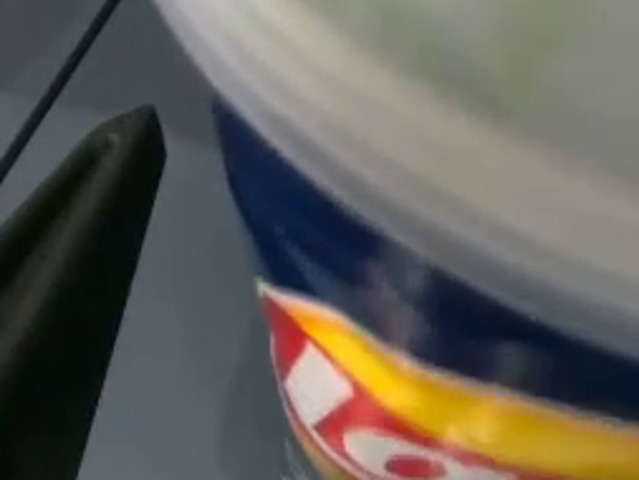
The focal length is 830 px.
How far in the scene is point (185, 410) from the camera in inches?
9.27

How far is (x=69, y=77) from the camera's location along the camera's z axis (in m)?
0.29

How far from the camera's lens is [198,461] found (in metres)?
0.23

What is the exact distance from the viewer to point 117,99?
28.3 cm

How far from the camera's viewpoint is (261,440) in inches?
9.12

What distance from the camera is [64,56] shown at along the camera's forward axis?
29.1 cm

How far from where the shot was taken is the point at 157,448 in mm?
231
